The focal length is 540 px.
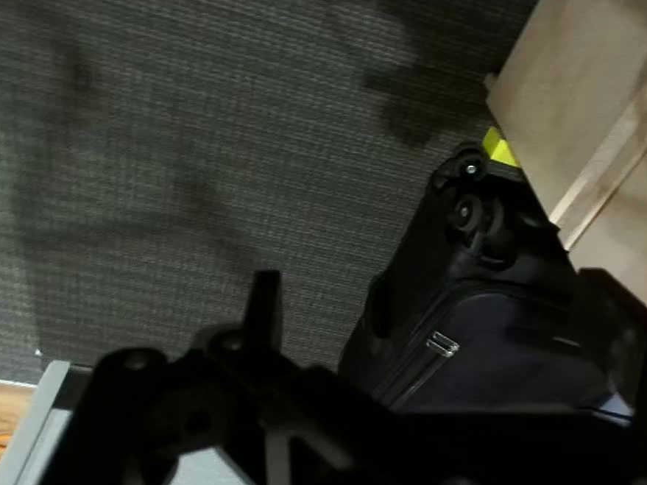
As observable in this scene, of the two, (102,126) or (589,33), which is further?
(102,126)

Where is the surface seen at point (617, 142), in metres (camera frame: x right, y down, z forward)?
(0.209, -0.071, 0.382)

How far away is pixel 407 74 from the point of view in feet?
2.519

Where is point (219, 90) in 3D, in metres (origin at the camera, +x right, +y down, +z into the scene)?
(-0.151, -0.221, 0.785)

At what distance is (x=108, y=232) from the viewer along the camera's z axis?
0.942 meters

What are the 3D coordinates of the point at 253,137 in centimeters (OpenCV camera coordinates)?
(-10.8, -16.1, 83.1)

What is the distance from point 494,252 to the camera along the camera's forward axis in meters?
0.647

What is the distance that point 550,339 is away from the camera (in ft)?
2.218

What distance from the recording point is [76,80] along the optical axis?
0.778 meters

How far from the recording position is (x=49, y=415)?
3.683 ft

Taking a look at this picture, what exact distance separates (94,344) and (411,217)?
69.4 cm

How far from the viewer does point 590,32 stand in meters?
0.458

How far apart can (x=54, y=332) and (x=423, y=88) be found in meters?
0.856

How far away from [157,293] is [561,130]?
2.597 feet

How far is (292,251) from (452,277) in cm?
37.2

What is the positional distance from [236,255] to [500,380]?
49.0 centimetres

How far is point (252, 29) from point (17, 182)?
468mm

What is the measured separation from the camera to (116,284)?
1.015m

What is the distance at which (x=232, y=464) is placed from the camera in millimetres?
112

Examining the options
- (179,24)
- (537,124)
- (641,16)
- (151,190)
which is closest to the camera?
(641,16)

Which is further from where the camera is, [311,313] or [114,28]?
[311,313]

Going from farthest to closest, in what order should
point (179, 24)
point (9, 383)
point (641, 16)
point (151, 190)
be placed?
point (9, 383)
point (151, 190)
point (179, 24)
point (641, 16)

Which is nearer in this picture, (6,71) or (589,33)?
(589,33)
